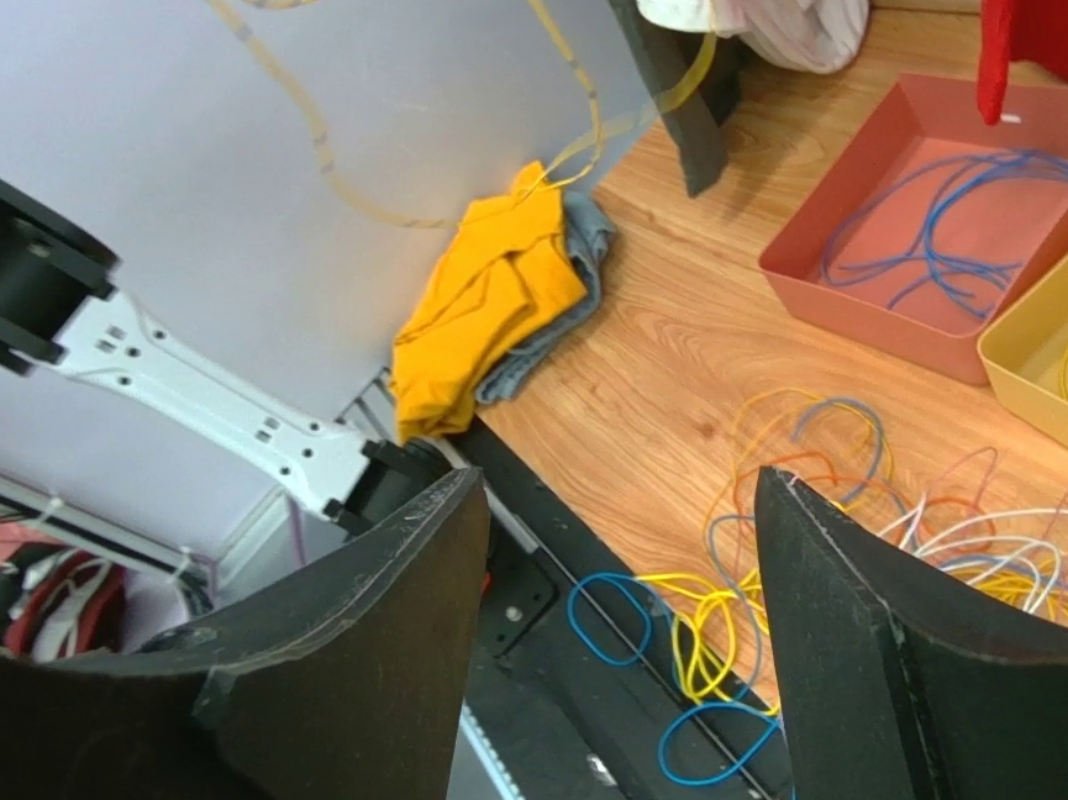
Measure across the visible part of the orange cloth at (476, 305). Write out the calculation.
True size ≈ 24.9 cm
Endpoints: (394, 399), (563, 209)
Size in pixels = √((563 − 394)² + (399 − 209)²) = 254 px
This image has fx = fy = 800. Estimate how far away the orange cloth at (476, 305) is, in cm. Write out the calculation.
Distance = focal length × true size ÷ size in pixels = 800 × 24.9 ÷ 254 = 78.4 cm
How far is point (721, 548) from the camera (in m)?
0.550
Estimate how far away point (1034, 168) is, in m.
0.580
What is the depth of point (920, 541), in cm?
48.1
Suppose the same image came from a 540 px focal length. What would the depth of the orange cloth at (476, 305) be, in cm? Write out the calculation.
Distance = focal length × true size ÷ size in pixels = 540 × 24.9 ÷ 254 = 52.9 cm
